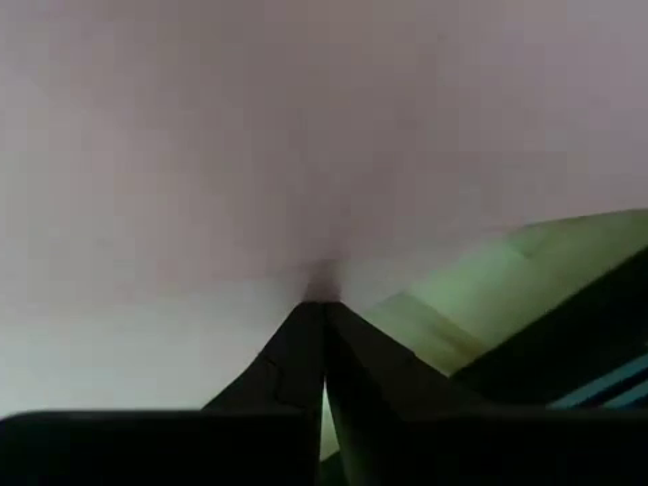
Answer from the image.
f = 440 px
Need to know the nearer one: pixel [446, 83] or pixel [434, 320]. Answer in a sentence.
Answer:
Pixel [446, 83] is nearer the lens.
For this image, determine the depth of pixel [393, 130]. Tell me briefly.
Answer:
Roughly 8.4 centimetres.
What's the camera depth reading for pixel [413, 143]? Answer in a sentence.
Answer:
I'd say 8.6 centimetres.
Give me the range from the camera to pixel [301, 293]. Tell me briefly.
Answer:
Looks like 10.6 centimetres.
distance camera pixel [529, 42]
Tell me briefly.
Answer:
Approximately 7.8 centimetres.
